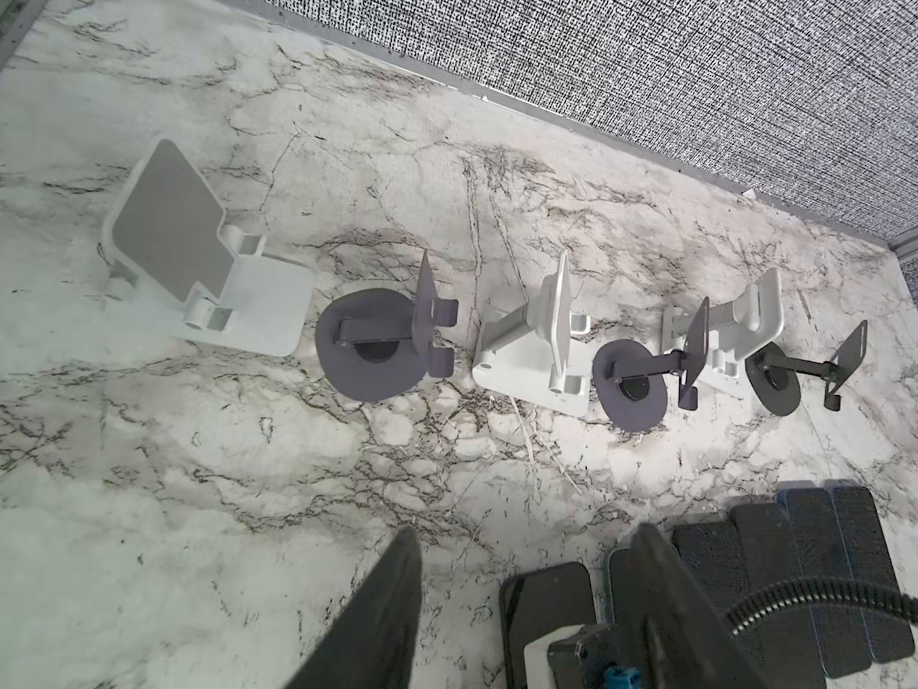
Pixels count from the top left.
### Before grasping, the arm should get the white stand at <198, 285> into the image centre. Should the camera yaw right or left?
left

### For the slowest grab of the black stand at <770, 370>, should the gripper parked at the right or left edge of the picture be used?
left

